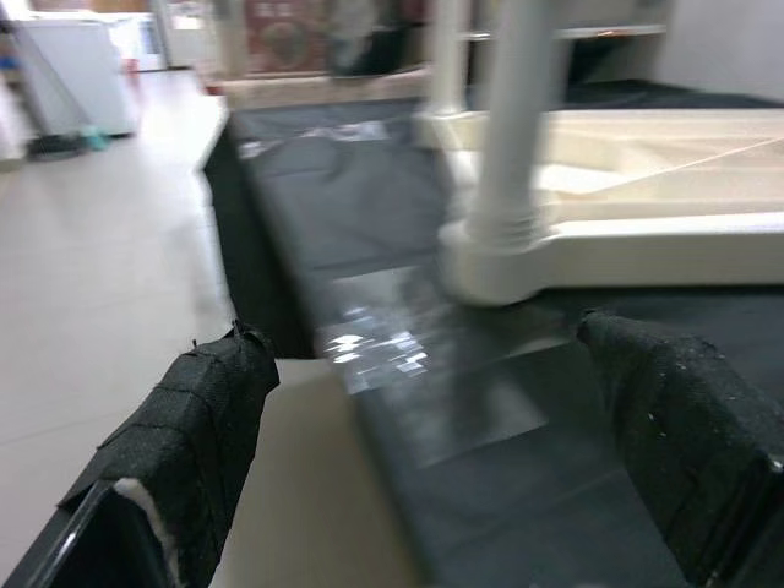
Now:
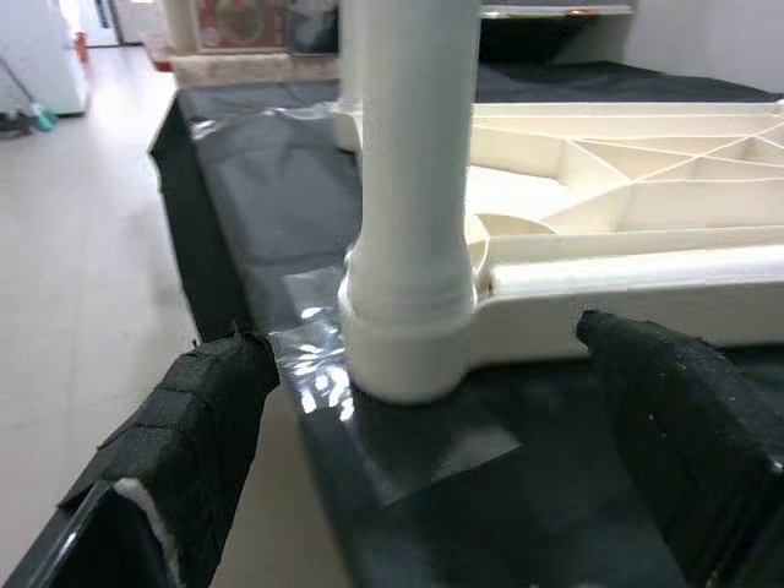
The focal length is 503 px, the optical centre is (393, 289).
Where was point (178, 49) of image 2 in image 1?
[227, 74]
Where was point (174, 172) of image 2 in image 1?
[224, 187]
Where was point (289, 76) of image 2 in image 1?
[330, 98]
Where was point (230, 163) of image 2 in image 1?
[281, 179]
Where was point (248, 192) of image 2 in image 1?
[298, 206]
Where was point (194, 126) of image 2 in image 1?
[245, 146]
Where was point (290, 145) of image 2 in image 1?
[335, 162]
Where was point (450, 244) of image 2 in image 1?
moved
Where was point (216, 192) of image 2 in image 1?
[269, 206]
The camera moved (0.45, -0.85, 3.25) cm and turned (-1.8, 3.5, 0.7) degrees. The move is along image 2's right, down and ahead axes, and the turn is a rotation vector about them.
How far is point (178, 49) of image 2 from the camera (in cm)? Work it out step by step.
Same point in image 1: (227, 74)
Lens distortion: small
Without the rotation = (227, 74) rotated by (1.8, -3.5, -0.7) degrees = (187, 52)
Shift in x = 187 - 178 = 9 px, too small to triangulate
Depth by eye ≈ 103.9 cm
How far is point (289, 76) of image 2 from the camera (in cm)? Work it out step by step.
Same point in image 1: (330, 98)
Lens distortion: small
Without the rotation = (330, 98) rotated by (1.8, -3.5, -0.7) degrees = (295, 79)
Shift in x = 295 - 289 = 6 px, too small to triangulate
Depth by eye ≈ 108.7 cm
